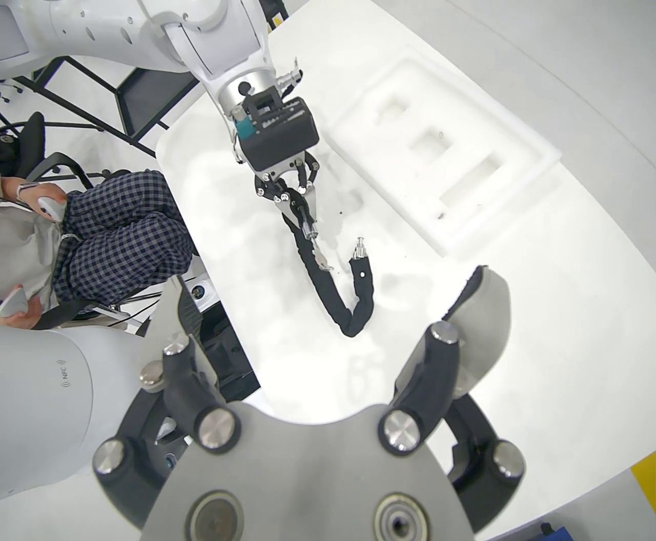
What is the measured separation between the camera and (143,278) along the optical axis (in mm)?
748

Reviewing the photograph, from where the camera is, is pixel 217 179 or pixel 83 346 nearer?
pixel 83 346

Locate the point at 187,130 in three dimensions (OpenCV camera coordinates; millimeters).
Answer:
(-323, -315, 581)

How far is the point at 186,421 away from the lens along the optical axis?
61mm

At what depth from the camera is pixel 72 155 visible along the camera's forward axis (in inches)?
67.43

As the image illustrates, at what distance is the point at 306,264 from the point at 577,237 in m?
0.41

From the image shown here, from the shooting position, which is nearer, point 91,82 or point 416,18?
point 416,18

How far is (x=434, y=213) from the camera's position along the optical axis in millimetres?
359

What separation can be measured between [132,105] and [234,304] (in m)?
1.12

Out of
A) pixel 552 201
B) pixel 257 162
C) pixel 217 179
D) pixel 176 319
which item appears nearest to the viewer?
pixel 176 319

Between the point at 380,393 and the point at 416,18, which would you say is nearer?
the point at 380,393

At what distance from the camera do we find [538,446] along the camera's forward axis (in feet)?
0.99

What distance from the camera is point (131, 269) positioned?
0.71 m

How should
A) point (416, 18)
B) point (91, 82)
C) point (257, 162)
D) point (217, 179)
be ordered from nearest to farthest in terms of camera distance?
point (257, 162) < point (217, 179) < point (416, 18) < point (91, 82)

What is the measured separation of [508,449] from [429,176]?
0.38 metres

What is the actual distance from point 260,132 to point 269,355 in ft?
1.22

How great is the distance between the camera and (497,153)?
1.130ft

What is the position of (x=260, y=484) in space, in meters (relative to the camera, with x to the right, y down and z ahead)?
(-0.013, 0.048, 0.049)

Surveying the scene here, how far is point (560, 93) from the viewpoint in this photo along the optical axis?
2.857ft

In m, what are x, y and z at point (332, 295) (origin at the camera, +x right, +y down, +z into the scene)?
(0.019, 0.058, 0.390)

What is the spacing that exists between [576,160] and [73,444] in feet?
5.08

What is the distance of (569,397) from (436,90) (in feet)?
1.64

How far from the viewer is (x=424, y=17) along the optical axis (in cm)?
110.1
